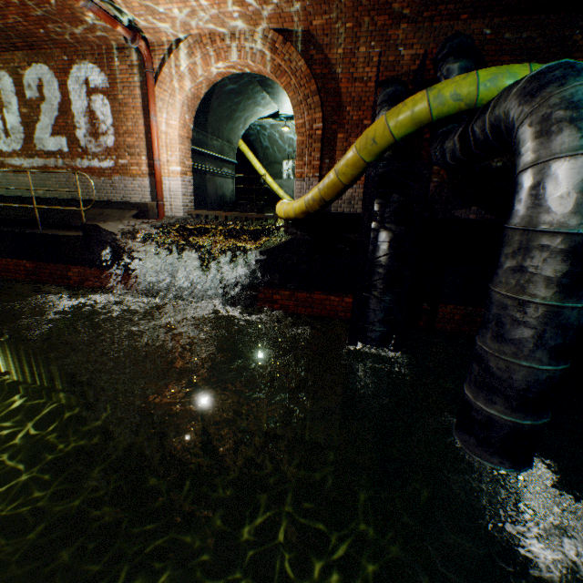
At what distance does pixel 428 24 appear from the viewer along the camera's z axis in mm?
5867

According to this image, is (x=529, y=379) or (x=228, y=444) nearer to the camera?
(x=529, y=379)

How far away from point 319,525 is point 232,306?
449cm

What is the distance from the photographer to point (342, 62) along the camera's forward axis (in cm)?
636

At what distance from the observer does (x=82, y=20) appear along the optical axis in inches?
260

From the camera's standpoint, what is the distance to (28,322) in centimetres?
752

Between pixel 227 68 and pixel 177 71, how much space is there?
1202mm

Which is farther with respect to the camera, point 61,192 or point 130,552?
point 61,192

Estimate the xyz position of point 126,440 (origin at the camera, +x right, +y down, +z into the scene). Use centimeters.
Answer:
(-394, 355, 695)

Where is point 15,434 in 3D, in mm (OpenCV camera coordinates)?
(-6735, 3495, 7102)

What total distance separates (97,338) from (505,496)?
319 inches

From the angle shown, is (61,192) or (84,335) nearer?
(84,335)

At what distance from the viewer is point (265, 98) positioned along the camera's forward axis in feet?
36.4

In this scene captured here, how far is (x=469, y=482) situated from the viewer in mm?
2691

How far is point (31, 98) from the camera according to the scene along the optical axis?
818 centimetres

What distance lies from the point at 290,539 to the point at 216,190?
10881mm

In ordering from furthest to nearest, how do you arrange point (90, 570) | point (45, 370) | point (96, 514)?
1. point (45, 370)
2. point (96, 514)
3. point (90, 570)

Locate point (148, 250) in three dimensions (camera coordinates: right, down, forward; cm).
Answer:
(-298, -84, 605)

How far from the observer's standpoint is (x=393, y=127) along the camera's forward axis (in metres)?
3.74

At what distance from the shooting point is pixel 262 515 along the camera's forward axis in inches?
224

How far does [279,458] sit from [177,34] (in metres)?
9.97

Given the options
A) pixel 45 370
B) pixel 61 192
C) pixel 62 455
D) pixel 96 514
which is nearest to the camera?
pixel 96 514

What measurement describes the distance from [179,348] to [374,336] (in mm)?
4683
